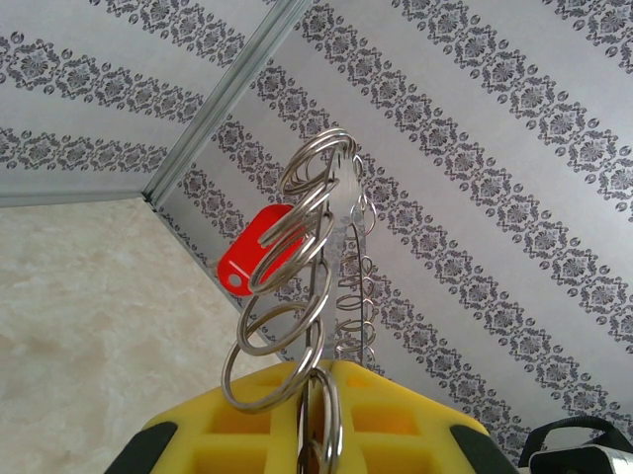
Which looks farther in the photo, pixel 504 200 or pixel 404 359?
pixel 404 359

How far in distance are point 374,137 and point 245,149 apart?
0.261 m

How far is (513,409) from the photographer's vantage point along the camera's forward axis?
670 mm

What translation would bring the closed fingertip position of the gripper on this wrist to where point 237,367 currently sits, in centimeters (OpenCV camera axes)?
(-12.0, 17.7, 54.9)

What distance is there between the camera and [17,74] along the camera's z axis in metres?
0.467

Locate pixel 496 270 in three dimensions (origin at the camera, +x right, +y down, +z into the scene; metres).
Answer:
(0.311, 0.050, 0.647)

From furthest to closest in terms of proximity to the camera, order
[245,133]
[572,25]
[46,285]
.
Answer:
[245,133] → [572,25] → [46,285]

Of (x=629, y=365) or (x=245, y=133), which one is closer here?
(x=629, y=365)

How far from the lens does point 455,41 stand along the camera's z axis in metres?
0.618

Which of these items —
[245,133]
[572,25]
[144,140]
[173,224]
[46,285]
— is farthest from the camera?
[173,224]

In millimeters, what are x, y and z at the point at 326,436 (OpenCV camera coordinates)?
(3, 31, 61)

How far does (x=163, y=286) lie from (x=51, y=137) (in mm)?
281

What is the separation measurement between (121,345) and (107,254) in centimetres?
17.0

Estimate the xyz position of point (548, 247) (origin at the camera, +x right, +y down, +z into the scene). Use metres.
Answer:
(0.380, 0.011, 0.615)

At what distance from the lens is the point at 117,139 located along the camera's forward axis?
0.673m

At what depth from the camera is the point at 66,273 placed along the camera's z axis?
54.2 cm

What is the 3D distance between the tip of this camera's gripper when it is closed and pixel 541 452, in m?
0.255

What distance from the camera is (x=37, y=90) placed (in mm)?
499

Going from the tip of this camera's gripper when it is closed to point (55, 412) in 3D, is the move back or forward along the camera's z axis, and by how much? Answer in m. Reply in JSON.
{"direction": "forward", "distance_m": 0.317}

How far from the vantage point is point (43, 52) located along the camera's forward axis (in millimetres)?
469

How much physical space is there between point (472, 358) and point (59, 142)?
0.764m

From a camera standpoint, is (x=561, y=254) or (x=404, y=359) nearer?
(x=561, y=254)

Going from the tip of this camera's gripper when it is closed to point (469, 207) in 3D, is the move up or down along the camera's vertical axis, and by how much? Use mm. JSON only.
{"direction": "up", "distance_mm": 88}

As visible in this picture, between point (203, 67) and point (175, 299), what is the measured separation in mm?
410

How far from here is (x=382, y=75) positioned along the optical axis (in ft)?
2.187

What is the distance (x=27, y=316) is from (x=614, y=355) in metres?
0.835

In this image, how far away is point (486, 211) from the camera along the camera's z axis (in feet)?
2.100
